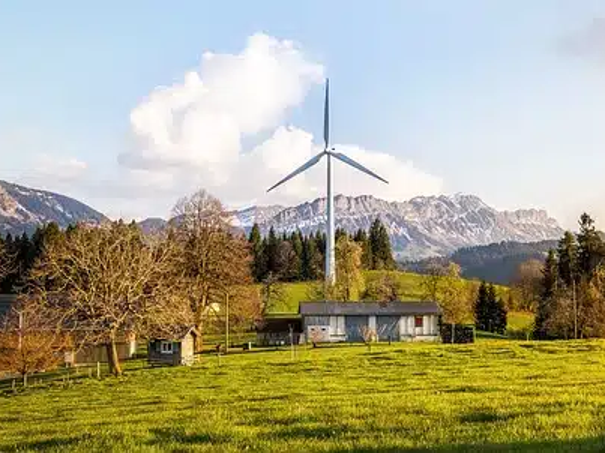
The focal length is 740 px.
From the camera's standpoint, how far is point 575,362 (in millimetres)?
39098

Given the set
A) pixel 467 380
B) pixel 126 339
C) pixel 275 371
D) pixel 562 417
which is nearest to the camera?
pixel 562 417

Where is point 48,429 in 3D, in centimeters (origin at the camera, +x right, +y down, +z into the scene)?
(-751, 603, 2223)

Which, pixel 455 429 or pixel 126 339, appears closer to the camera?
pixel 455 429

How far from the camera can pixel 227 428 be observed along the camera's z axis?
18.9 meters

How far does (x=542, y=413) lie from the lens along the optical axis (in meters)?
18.9

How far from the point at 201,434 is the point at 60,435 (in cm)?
452

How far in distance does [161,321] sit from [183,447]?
38790 millimetres

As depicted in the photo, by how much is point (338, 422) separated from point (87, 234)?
50.2 m

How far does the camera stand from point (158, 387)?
3734 centimetres

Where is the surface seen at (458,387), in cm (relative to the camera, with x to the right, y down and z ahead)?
(584, 604, 2751)

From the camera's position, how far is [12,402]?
121 ft

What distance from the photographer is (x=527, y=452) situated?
14.0m

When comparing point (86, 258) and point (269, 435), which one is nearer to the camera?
point (269, 435)

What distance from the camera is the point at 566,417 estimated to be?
58.5 ft

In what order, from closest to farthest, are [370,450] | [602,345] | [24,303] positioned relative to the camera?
[370,450] → [602,345] → [24,303]

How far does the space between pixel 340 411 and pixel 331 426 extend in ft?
8.91

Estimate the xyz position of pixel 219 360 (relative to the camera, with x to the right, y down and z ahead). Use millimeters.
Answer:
(-6551, 10687, 59146)

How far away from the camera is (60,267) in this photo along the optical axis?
2270 inches

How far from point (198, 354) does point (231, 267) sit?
870 centimetres

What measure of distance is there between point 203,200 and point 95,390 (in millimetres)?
34028

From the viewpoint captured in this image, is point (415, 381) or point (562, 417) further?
point (415, 381)

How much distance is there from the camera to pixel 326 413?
20.8 meters
